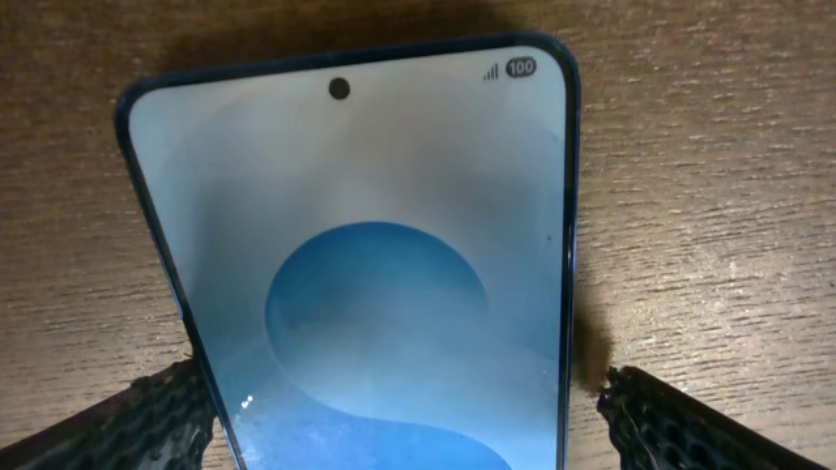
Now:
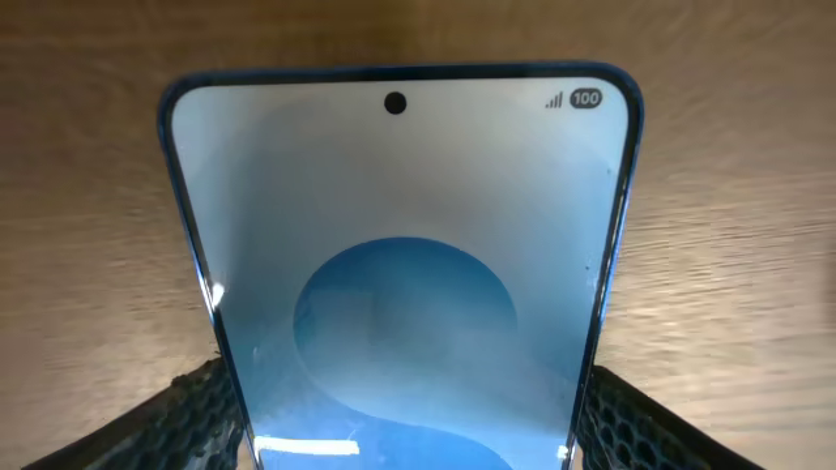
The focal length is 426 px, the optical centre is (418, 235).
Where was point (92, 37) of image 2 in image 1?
out of view
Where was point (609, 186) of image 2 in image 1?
moved
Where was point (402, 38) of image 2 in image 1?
out of view
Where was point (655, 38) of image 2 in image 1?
out of view
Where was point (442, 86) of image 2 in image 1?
moved
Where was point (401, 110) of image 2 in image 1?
moved
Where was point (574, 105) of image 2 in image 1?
moved
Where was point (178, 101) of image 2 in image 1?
on the gripper
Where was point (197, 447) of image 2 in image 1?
on the gripper
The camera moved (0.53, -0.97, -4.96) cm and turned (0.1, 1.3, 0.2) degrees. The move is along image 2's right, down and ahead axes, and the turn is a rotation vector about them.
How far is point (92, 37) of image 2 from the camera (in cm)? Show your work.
Match in image 1: out of view, so can't triangulate
Depth ≈ 10.7 cm
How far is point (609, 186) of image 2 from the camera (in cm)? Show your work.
Match in image 1: it moved, so can't triangulate
Depth ≈ 6.9 cm
